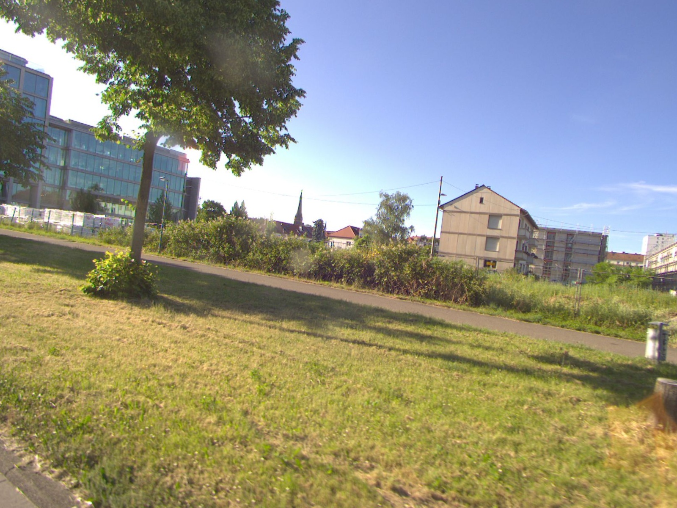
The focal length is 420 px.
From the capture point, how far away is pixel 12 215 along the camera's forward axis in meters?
44.4

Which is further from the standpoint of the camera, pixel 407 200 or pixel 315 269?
pixel 407 200

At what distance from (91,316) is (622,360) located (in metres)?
10.0

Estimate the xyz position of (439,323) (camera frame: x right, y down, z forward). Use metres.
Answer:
(2.61, 1.72, 10.61)

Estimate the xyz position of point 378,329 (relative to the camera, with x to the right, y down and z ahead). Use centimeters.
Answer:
(91, 163, 936)

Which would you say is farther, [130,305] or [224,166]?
[224,166]

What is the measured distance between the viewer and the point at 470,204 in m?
55.3

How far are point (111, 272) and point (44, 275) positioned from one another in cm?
390

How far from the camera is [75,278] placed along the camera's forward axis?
39.4 ft

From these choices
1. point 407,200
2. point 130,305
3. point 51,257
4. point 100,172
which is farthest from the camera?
point 100,172

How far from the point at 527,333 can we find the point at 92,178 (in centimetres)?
8718

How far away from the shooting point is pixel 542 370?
681 cm

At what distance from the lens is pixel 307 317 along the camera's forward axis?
9.85m

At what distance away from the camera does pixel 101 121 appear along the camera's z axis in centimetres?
1059

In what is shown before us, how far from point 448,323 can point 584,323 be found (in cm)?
641

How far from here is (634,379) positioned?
6678mm

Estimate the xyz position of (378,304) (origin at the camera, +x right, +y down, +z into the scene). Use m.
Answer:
(1.38, 1.64, 14.04)

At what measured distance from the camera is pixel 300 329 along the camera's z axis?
8.45 meters

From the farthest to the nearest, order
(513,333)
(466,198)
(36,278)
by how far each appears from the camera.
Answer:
(466,198) > (36,278) > (513,333)

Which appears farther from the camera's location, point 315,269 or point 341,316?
point 315,269

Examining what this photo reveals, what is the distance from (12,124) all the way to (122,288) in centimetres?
1019

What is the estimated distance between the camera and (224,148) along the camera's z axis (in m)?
9.14

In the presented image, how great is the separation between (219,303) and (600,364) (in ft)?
27.5
